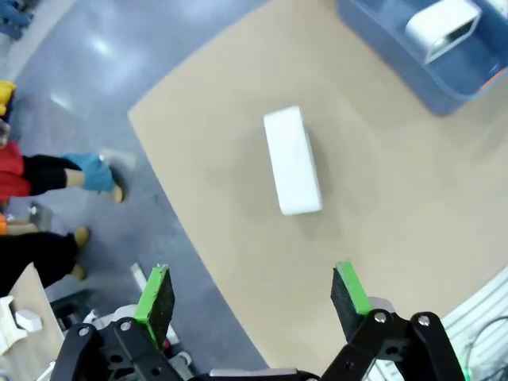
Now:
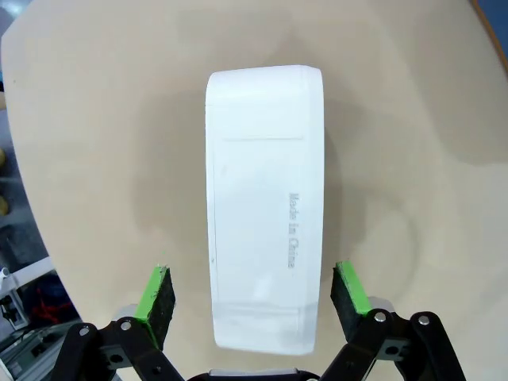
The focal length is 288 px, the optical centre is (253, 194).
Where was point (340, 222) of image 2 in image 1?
[330, 169]
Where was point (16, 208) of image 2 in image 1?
[91, 274]
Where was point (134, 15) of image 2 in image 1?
[221, 99]
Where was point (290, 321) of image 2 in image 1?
[308, 190]
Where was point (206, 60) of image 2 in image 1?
[260, 115]
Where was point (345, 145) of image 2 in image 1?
[324, 136]
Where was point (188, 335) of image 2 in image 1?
[269, 248]
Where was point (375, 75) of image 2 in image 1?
[331, 105]
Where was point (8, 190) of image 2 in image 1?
[82, 258]
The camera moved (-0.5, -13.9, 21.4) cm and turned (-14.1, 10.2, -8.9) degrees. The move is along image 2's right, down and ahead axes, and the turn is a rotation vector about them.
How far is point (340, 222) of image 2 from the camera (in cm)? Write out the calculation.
In image 1: (330, 169)
Lens distortion: small
Without the rotation = (330, 169) rotated by (14.1, -10.2, 8.9) degrees = (288, 105)
Parallax in y = 105 - 222 = -117 px
Pixels from centre = 105 - 194 = -89 px
Depth = (focal length × move down - pixels from centre × move ahead) / parallax = (288 × (-13.9) - (-89) × 21.4) / (-117) = (-4003.2 - (-1904.6)) / (-117) = -2098.6 / (-117) = 17.9 cm
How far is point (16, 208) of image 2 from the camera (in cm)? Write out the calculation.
In image 1: (91, 274)
Lens distortion: too large to triangulate
Estimated depth ≈ 125.6 cm
